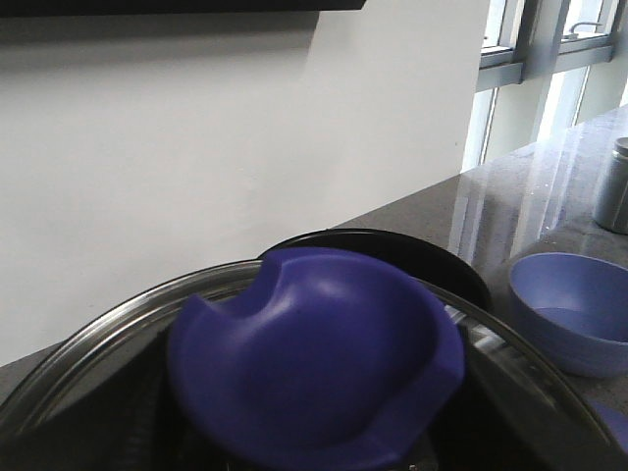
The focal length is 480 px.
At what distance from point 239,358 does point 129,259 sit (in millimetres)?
422

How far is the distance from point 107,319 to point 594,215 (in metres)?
0.756

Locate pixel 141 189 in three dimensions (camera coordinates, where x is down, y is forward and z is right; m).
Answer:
(-0.025, 0.467, -0.166)

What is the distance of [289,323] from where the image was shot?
110 mm

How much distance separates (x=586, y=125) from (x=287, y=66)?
3.068ft

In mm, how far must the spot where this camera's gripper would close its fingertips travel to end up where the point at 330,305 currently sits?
13

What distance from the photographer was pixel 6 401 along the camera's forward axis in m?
0.131

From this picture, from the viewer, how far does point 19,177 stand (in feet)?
1.279

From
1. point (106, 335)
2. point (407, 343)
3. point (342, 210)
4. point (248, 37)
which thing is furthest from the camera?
point (342, 210)

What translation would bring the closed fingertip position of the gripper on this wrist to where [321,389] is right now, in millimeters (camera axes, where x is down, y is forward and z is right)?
(3, -15, 2)

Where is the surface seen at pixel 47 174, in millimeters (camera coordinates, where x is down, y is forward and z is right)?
(-34, 403, -220)

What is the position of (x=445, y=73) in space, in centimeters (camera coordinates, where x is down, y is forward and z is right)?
(-21.6, 73.6, 19.9)

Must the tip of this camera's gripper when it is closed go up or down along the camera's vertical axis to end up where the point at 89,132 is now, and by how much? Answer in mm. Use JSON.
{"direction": "up", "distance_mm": 103}

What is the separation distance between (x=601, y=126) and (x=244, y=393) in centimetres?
129.7

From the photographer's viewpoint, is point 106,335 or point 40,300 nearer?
point 106,335

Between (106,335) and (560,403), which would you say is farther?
(106,335)

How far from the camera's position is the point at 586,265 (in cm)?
51.1

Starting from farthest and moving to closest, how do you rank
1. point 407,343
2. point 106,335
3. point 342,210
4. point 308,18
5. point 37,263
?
point 342,210 > point 308,18 > point 37,263 > point 106,335 > point 407,343

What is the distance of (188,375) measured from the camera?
88 millimetres

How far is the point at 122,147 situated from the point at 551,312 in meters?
0.463

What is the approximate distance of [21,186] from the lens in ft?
1.292

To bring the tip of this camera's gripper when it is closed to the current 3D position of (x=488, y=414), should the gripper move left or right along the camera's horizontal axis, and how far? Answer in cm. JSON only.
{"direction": "right", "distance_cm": 3.4}

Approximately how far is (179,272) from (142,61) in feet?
0.743

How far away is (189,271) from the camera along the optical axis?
54.4cm

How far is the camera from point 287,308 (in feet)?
0.365

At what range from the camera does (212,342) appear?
0.098 meters

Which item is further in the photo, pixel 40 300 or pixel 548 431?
pixel 40 300
